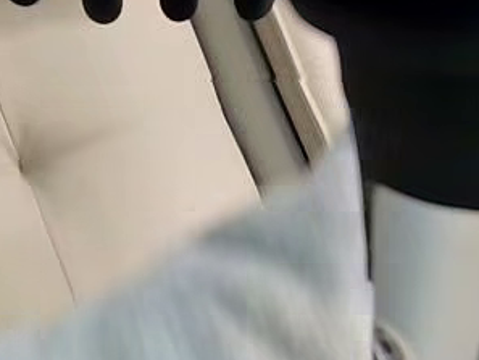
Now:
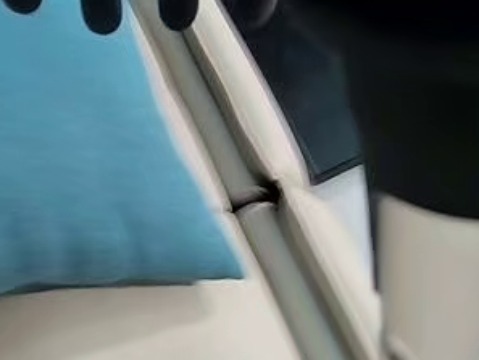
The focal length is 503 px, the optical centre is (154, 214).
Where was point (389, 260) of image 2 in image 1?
on the gripper
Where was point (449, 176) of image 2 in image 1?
on the gripper
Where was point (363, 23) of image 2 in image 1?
on the gripper
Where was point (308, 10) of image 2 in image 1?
on the gripper
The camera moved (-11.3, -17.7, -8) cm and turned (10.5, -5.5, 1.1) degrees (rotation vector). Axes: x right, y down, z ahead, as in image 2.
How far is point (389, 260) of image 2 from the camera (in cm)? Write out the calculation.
Same point in image 1: it moves with the camera, so can't triangulate
Depth ≈ 10.4 cm
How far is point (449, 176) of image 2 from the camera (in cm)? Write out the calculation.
Same point in image 1: it moves with the camera, so can't triangulate
Depth ≈ 8.2 cm
